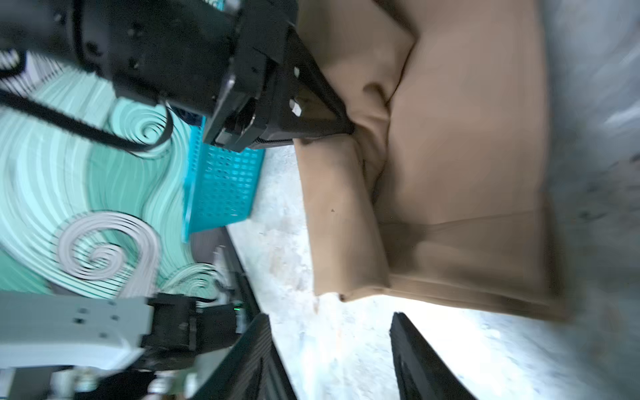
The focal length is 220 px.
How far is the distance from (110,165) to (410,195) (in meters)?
0.651

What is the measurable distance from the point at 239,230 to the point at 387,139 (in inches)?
15.94

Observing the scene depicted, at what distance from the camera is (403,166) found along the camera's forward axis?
0.490ft

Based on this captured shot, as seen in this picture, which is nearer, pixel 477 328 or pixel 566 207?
pixel 566 207

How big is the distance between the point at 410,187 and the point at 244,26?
124 mm

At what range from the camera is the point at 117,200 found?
1.734 feet

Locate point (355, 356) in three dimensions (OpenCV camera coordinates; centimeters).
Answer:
(2.6, 11.8, 18.0)

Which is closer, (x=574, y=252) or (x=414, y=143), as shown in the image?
(x=574, y=252)

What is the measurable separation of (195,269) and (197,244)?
8.5 centimetres

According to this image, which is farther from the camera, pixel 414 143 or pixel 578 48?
pixel 414 143

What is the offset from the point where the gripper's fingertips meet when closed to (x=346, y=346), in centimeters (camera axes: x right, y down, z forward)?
(1.9, 6.6, 9.5)

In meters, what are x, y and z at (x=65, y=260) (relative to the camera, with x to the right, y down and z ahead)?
(-0.587, 0.132, 0.509)

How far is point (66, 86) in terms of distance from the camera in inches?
17.37

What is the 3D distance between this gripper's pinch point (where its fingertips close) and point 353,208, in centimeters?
7.1

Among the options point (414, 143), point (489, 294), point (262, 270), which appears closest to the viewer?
point (489, 294)

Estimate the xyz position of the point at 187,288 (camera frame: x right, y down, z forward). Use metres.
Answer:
(-0.400, 0.247, 0.658)

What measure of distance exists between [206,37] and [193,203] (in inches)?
11.40

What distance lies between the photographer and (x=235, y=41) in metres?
0.121

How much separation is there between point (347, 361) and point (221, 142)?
0.188 m

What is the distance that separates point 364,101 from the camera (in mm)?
155

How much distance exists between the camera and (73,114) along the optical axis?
0.454 metres

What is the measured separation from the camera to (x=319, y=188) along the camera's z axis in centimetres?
16.2

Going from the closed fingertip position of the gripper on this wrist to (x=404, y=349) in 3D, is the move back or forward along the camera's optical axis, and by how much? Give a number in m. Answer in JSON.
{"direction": "back", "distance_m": 0.019}

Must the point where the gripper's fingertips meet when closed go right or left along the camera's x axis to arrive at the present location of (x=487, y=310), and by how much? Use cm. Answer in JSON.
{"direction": "right", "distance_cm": 8.0}

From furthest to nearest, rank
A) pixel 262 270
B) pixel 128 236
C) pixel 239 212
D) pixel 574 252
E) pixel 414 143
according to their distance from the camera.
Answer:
pixel 128 236, pixel 239 212, pixel 262 270, pixel 414 143, pixel 574 252

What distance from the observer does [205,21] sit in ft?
0.381

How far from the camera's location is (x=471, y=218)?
11.6cm
